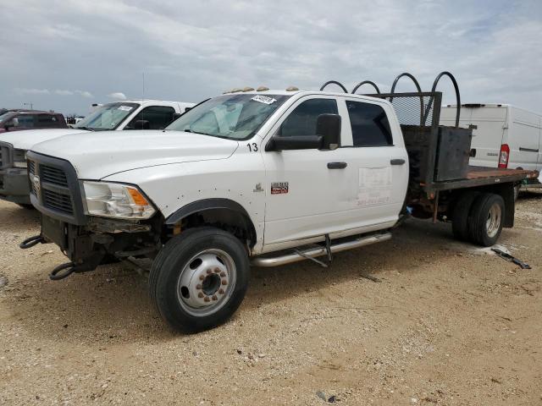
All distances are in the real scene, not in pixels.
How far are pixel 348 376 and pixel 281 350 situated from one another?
0.55 metres

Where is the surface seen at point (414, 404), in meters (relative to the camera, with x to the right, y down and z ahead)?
(0.90, 1.26, 2.81)

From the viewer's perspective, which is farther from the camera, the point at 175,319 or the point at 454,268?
the point at 454,268

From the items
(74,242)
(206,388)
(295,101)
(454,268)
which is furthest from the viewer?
(454,268)

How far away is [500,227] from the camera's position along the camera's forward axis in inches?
277

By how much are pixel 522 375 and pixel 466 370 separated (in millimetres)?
391

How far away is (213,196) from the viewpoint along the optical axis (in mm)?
3566

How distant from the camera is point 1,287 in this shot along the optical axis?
443 cm

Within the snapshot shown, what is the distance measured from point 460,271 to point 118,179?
4361mm

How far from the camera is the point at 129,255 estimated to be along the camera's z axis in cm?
352

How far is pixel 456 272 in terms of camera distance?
5562mm

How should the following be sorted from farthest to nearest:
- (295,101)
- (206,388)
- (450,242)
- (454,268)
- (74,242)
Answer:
1. (450,242)
2. (454,268)
3. (295,101)
4. (74,242)
5. (206,388)

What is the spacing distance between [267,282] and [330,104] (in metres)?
2.00

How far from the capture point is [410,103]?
593 centimetres

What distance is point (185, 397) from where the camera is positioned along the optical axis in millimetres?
2801

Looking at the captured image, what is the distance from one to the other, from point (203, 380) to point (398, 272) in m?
3.20

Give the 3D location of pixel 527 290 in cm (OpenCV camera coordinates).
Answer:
(286, 98, 501)

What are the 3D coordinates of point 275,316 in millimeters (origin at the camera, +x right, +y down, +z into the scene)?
(42, 1017, 4008)

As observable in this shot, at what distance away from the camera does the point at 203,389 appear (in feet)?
9.46

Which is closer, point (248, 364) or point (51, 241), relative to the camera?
point (248, 364)

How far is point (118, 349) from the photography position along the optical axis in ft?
10.9

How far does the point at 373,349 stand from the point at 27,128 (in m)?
9.96

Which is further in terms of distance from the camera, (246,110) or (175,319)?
(246,110)
